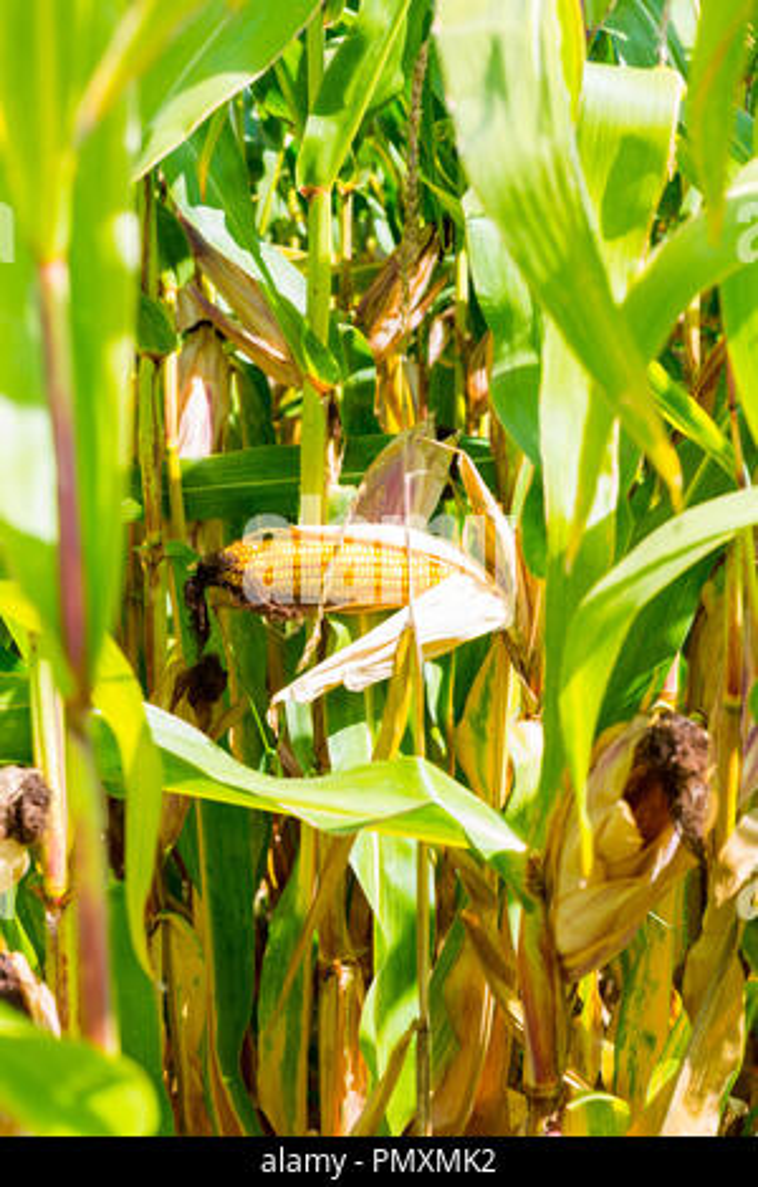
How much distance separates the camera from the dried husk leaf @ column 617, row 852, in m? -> ~1.003 m
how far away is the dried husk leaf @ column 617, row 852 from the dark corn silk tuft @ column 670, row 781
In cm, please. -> ~5.5 cm
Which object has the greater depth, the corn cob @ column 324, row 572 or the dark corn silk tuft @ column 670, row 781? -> the corn cob
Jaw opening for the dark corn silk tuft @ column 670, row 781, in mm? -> ~41 mm
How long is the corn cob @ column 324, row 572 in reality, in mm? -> ~196 mm
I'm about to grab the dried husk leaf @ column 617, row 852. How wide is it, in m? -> ~0.077 m
